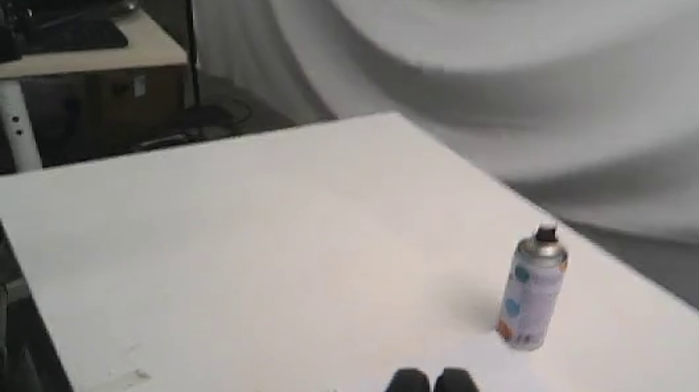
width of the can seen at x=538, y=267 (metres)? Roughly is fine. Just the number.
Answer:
0.06
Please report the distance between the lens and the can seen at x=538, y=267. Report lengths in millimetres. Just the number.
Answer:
708
